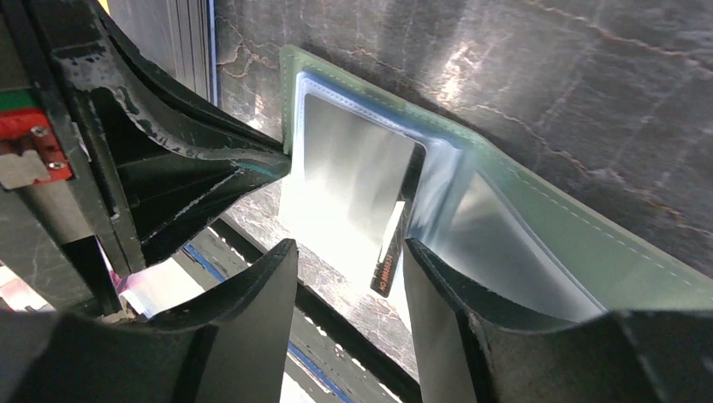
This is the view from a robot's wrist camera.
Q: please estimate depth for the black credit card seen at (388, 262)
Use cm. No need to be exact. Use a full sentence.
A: Relative to the camera, the black credit card seen at (388, 262) sits at a depth of 17cm.
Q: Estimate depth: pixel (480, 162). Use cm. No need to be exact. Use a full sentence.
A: The estimated depth of pixel (480, 162) from the camera is 12cm.
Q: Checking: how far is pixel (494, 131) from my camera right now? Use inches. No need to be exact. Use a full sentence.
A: Measured from the camera, pixel (494, 131) is 5in away.
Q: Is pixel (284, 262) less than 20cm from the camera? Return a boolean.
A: True
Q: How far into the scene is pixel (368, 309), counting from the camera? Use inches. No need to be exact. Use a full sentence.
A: Seen from the camera, pixel (368, 309) lies at a depth of 8in.
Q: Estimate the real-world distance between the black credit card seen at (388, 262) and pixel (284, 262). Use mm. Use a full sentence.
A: Measured in 3D, the distance from the black credit card seen at (388, 262) to pixel (284, 262) is 67mm.
